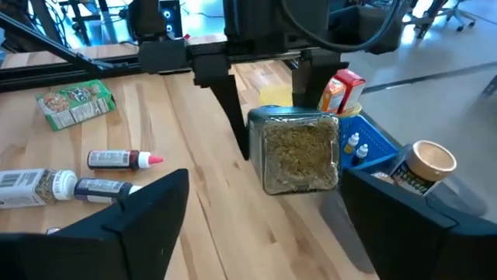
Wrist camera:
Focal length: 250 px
> From the wrist camera view, is the blue tray at (380, 152) on the gripper's left side? Answer yes or no.
no
